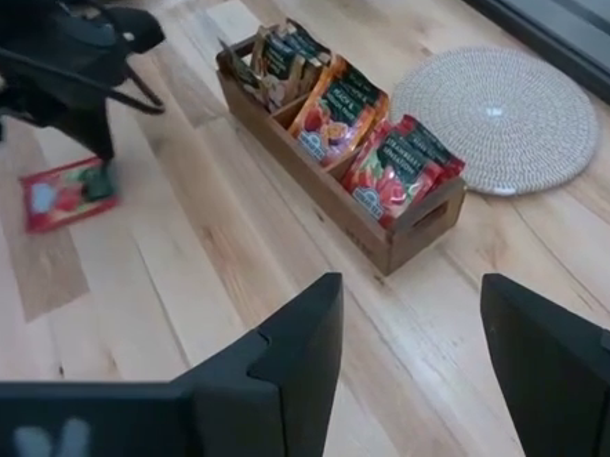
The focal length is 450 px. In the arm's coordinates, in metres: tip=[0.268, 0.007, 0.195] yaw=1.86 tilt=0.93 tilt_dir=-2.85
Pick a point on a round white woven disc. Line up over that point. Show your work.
Round white woven disc: pixel (504, 109)
Spot straight below the gripper: (385, 420)
Offset right in the picture: about 0.118 m
Offset up in the picture: about 0.276 m
Picture right, in the arm's axes = (cos(yaw), sin(yaw)) = (cos(1.86), sin(1.86)) = (-0.285, 0.958)
Picture up, in the arm's axes = (-sin(yaw), cos(yaw)) = (-0.958, -0.285)
Move = offset right * picture right + offset up * picture up = 0.118 * (-0.285, 0.958) + 0.276 * (-0.958, -0.285) = (-0.298, 0.034) m
New position = tip + move = (0.268, 0.007) + (-0.298, 0.034) = (-0.030, 0.041) m
Length of the move = sqrt((-0.298)^2 + 0.034^2) = 0.300 m
Lined up to begin with (within 0.02 m)? 0.300 >= 0.02, so no
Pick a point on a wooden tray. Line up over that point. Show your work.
Wooden tray: pixel (391, 245)
Spot straight below the gripper: (385, 420)
Offset right in the picture: about 0.003 m
Offset up in the picture: about 0.106 m
Picture right, in the arm's axes = (cos(yaw), sin(yaw)) = (cos(1.86), sin(1.86)) = (-0.285, 0.958)
Picture up, in the arm's axes = (-sin(yaw), cos(yaw)) = (-0.958, -0.285)
Move = offset right * picture right + offset up * picture up = 0.003 * (-0.285, 0.958) + 0.106 * (-0.958, -0.285) = (-0.102, -0.027) m
New position = tip + move = (0.268, 0.007) + (-0.102, -0.027) = (0.166, -0.020) m
Length of the move = sqrt((-0.102)^2 + (-0.027)^2) = 0.106 m
Lined up to begin with (within 0.02 m)? 0.106 >= 0.02, so no
